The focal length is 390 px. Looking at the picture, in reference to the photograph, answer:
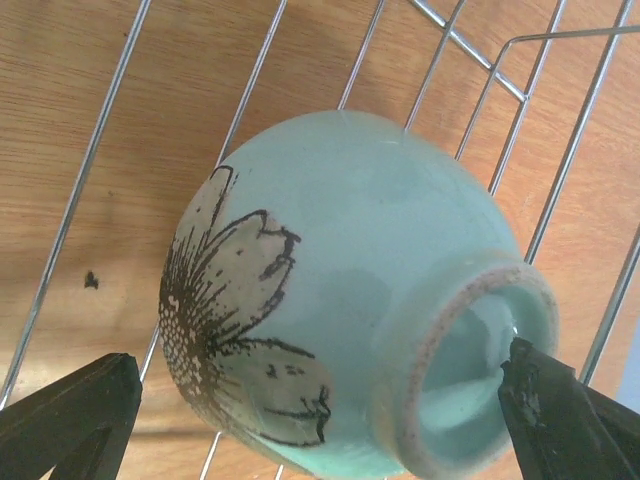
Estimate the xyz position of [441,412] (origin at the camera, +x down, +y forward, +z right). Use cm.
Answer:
(3.8, 8.5, 2.7)

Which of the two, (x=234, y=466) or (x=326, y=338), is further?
(x=234, y=466)

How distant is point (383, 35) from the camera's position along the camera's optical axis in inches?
6.28

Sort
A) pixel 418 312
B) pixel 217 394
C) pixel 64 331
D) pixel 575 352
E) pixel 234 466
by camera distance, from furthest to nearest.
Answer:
pixel 575 352, pixel 234 466, pixel 64 331, pixel 217 394, pixel 418 312

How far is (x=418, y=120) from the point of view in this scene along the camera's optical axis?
0.583ft

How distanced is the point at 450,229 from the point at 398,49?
11.0 cm

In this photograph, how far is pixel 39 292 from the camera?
116mm

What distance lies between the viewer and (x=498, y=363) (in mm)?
91

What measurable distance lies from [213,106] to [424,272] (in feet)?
0.30

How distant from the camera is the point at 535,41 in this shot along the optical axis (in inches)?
8.08

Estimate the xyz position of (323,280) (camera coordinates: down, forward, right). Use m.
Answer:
(0.009, 0.081, 0.001)

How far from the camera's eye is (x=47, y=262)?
0.12 m

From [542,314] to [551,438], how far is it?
27 mm

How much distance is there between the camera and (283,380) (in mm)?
84

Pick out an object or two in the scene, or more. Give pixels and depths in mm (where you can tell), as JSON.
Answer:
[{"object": "green bowl", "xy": [340, 291], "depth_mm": 80}, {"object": "rack wires", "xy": [256, 71]}]

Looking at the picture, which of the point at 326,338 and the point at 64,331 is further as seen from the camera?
the point at 64,331

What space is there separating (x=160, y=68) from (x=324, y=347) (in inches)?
3.92

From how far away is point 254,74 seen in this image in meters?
0.14
